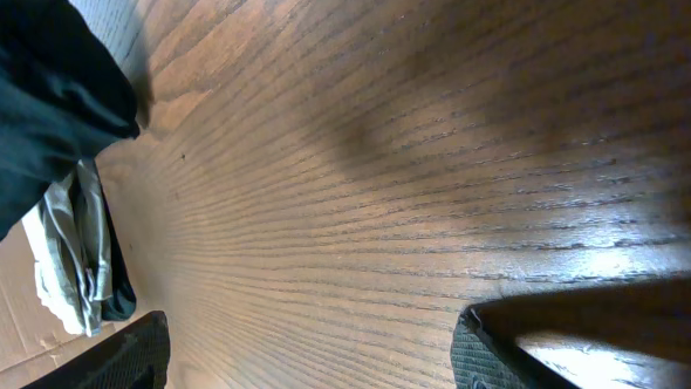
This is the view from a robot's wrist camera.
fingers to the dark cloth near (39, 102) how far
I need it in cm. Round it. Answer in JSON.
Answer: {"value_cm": 20}
